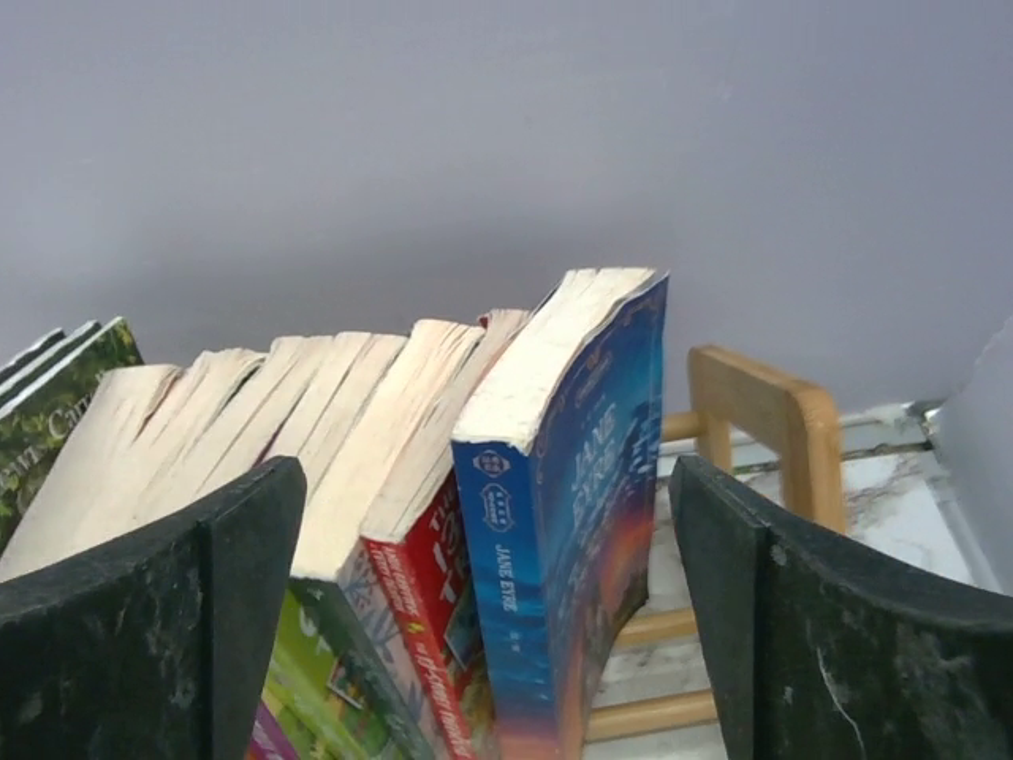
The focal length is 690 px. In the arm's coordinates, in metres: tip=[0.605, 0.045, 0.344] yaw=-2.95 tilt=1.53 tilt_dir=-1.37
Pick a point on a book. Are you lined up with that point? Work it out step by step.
Book: at (562, 412)
Where the gripper would land if it went straight down: (521, 635)
Offset right in the picture ~ 0.018 m
Offset up in the picture ~ 0.058 m
Picture right, in the arm's axes = (cos(yaw), sin(yaw)) = (cos(-2.95), sin(-2.95)) = (-0.982, -0.190)
Picture up, in the arm's axes = (-sin(yaw), cos(yaw)) = (0.190, -0.982)
Move = offset right * picture right + offset up * picture up = 0.018 * (-0.982, -0.190) + 0.058 * (0.190, -0.982) = (-0.007, -0.060) m
Target = tip + move = (0.605, 0.045) + (-0.007, -0.060) = (0.598, -0.015) m
Distance to move = sqrt((-0.007)**2 + (-0.060)**2) = 0.060 m
Lined up (within 0.02 m)? 0.060 >= 0.02, so no
